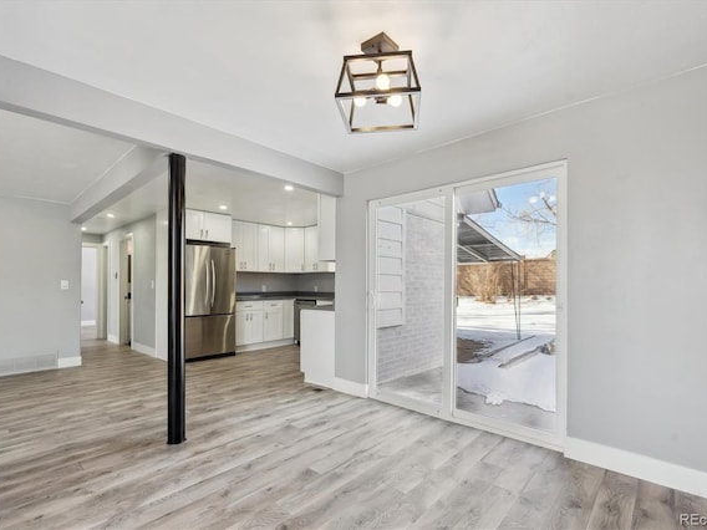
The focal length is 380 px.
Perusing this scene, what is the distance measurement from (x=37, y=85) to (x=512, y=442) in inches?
155

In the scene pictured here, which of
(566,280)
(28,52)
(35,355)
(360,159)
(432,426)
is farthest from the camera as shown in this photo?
(35,355)

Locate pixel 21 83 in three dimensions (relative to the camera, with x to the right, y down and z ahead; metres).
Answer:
(-1.89, -1.03, 2.20)

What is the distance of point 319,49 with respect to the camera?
2.03 meters

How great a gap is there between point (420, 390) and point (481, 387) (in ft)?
2.29

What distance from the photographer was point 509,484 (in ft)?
7.40

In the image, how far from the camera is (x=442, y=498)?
2.13 metres

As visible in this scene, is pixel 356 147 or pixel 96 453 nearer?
pixel 96 453

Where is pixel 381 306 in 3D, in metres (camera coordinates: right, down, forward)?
(0.30, 0.45, 4.01)

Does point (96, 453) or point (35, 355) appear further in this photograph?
point (35, 355)

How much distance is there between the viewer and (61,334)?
221 inches

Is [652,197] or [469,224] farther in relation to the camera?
[469,224]

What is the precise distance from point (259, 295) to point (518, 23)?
6.62 metres

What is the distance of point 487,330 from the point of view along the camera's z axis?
3198 mm

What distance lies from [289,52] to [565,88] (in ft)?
5.74

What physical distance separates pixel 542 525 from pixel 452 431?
1210 mm

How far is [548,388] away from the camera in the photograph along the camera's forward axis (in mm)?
2815

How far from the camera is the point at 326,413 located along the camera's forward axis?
352cm

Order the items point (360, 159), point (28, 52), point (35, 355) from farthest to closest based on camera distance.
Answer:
point (35, 355) > point (360, 159) > point (28, 52)

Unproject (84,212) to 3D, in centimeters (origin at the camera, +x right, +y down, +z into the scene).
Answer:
(-360, -71, 513)

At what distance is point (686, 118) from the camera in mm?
2175

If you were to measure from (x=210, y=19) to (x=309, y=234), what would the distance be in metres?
6.01

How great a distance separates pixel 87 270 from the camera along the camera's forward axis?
38.1ft
